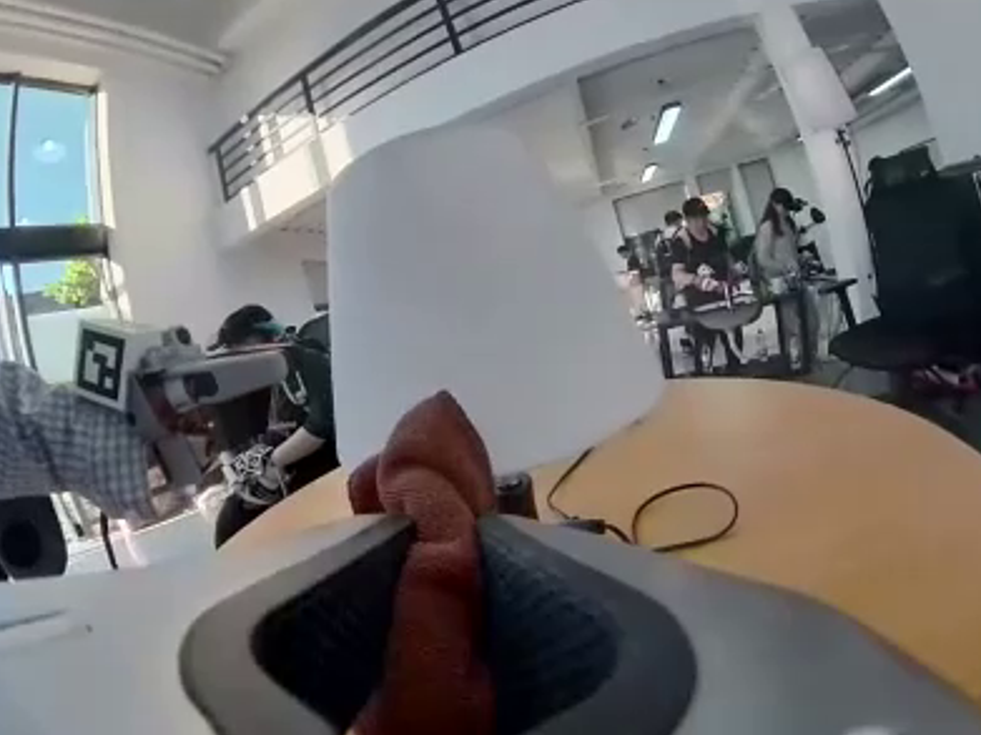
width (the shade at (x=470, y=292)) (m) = 0.15
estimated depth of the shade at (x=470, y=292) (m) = 0.17
